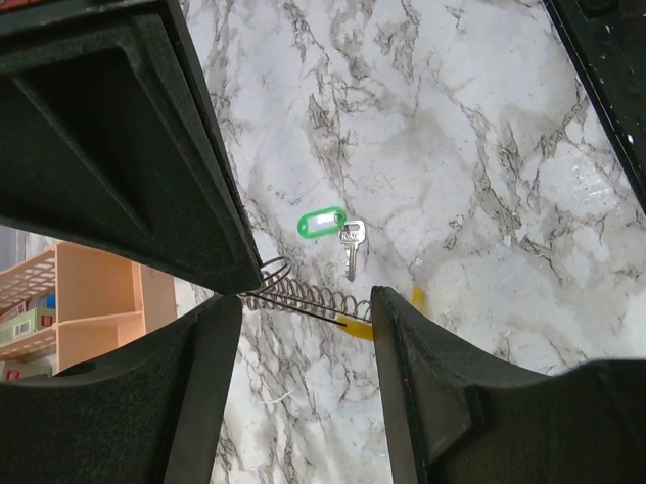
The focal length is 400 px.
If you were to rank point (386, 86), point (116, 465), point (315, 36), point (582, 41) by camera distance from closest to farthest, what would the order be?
point (116, 465)
point (582, 41)
point (386, 86)
point (315, 36)

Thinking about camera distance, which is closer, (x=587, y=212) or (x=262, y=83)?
(x=587, y=212)

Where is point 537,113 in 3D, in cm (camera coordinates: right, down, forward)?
(16.1, -9.7, 29.9)

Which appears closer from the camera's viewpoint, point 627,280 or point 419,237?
point 627,280

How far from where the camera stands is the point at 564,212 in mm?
279

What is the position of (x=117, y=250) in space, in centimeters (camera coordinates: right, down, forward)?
(-5.6, 0.2, 10.9)

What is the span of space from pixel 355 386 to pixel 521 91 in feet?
0.88

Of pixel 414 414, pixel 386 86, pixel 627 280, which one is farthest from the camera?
pixel 386 86

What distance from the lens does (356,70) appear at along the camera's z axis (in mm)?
379

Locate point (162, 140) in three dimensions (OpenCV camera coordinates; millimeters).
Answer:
(-37, -23, 91)

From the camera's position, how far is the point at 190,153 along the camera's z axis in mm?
91

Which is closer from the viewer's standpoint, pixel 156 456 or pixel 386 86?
pixel 156 456

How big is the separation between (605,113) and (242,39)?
0.37m

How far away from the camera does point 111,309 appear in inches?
16.87

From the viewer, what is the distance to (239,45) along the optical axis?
0.46m

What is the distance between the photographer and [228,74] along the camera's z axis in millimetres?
456

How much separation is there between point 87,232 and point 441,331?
0.310 ft

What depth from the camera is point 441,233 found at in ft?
1.04

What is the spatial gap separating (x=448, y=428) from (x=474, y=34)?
1.152ft

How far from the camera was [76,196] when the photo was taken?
9.8cm

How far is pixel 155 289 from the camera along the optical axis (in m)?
0.41

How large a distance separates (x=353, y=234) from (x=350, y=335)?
86 millimetres

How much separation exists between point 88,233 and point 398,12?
362 millimetres
